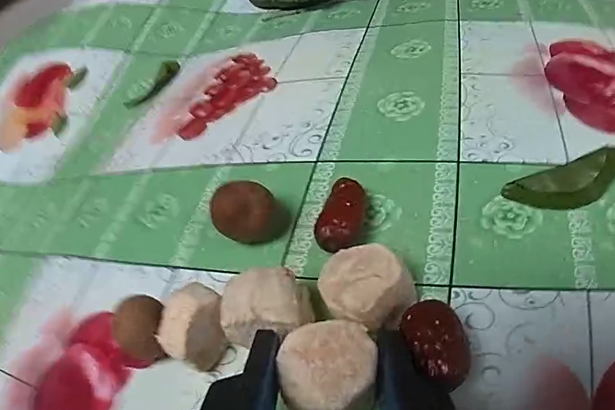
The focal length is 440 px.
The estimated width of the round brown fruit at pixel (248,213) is 2.8 cm.
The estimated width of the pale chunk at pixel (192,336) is 2.1 cm.
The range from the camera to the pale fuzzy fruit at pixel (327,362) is 10.7 cm.
